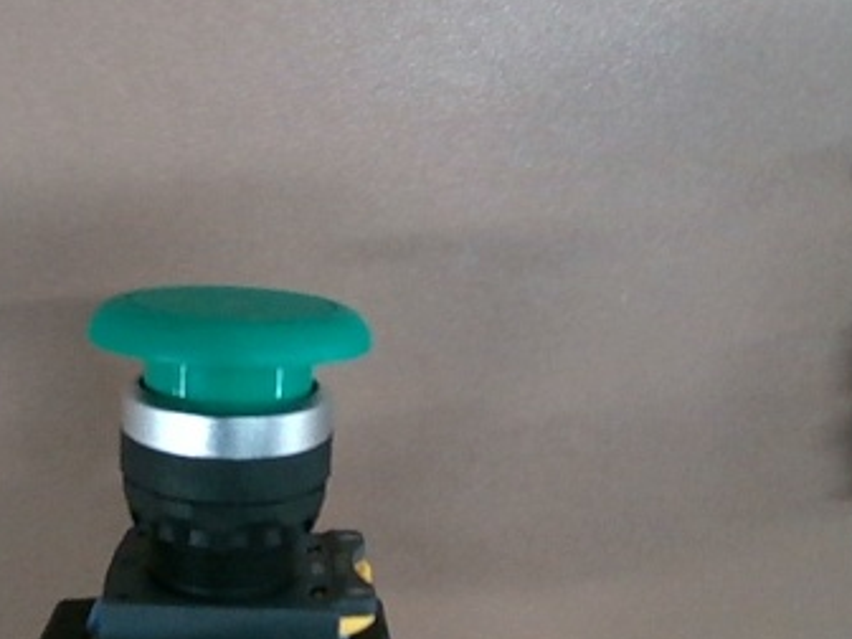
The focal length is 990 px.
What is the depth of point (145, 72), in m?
0.20
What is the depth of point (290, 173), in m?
0.20
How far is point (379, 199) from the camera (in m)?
0.20
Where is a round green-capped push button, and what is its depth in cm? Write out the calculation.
Pixel: (234, 351)
Edges: (110, 349), (366, 349)
Span in the image = 366 - 110 = 256 px
Real span: about 3.4 cm
Depth = focal length * real span / span in the image = 990 * 3.4 / 256 = 13.1 cm
